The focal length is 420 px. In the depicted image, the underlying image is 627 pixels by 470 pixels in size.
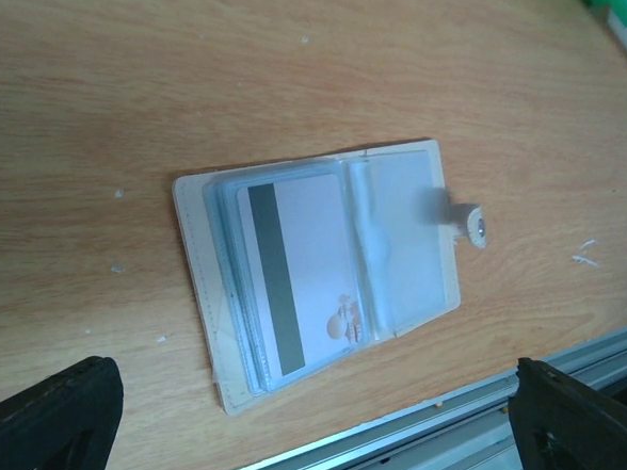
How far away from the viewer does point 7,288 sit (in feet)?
0.47

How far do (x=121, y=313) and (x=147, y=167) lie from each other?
0.06 meters

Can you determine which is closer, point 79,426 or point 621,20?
point 79,426

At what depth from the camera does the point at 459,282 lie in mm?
266

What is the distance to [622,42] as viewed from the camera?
0.37m

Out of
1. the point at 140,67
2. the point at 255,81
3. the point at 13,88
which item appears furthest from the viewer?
the point at 255,81

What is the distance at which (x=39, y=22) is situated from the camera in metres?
0.14

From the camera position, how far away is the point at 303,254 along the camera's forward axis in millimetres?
192

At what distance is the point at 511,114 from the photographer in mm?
291

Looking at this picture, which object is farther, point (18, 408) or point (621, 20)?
point (621, 20)

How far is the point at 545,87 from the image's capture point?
0.31 m

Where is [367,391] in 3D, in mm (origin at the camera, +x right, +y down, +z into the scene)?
(30, 86, 229)

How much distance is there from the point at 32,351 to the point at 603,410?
167 millimetres

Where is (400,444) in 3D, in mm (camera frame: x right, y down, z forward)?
(53, 129, 255)

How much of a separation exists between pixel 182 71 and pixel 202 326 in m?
0.11

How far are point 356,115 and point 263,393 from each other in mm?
145

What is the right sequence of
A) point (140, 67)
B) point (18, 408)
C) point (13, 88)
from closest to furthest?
point (18, 408) → point (13, 88) → point (140, 67)

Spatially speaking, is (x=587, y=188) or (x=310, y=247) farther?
(x=587, y=188)

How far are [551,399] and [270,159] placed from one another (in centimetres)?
14.9

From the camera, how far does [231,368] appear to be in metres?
0.18

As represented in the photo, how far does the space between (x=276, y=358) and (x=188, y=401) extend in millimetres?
41

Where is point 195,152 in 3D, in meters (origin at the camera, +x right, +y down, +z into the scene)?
(-0.050, -0.035, 0.175)

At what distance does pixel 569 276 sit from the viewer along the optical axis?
1.114ft
